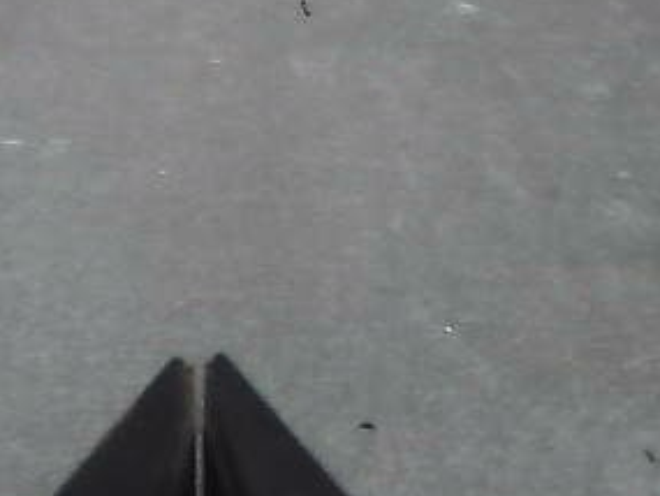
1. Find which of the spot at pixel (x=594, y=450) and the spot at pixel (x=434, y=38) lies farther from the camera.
Seen from the camera, of the spot at pixel (x=594, y=450) and the spot at pixel (x=434, y=38) the further one is the spot at pixel (x=434, y=38).
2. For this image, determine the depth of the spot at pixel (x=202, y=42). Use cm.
The estimated depth of the spot at pixel (x=202, y=42) from the camera is 43.5 cm.
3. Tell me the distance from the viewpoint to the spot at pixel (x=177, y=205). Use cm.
From where the picture was taken, the spot at pixel (x=177, y=205) is about 34.6 cm away.
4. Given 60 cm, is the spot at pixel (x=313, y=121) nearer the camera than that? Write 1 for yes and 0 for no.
1
